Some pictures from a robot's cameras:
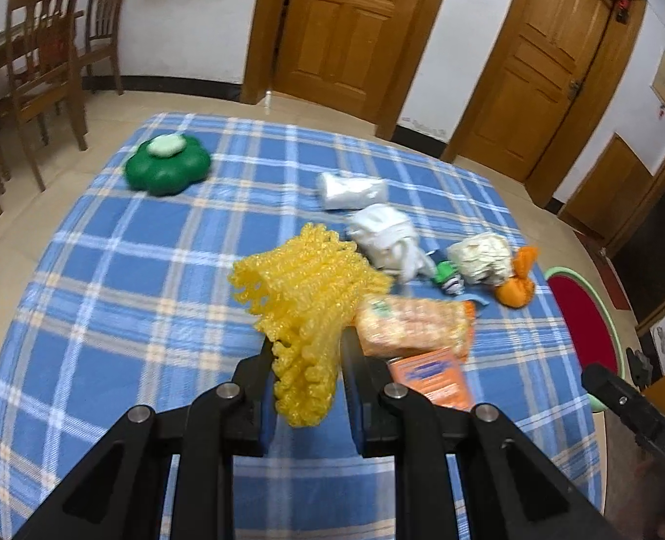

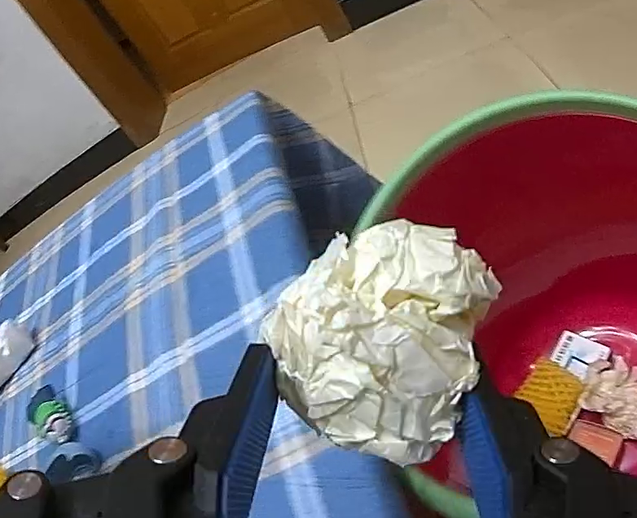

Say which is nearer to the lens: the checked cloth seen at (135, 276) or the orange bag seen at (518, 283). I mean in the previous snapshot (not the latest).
The checked cloth.
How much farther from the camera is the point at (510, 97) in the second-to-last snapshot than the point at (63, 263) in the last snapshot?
1.11 metres.
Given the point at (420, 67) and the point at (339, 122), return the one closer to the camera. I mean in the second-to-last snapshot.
The point at (420, 67).
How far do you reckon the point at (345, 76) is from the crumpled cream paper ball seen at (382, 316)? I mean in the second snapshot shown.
1.52 metres.
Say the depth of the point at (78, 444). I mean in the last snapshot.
0.25 metres.
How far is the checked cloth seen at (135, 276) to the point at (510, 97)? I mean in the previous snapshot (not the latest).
2.24 metres.
